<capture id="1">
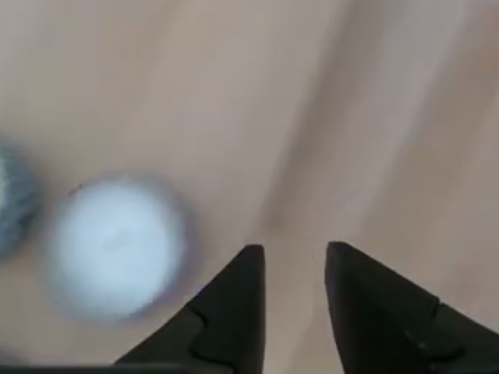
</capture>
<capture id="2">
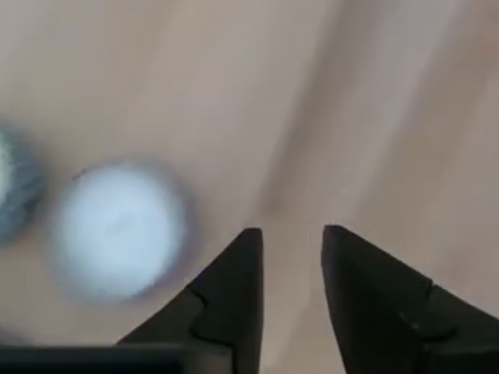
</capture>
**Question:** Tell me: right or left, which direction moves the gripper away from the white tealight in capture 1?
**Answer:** right

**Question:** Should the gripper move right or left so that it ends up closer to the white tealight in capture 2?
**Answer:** left

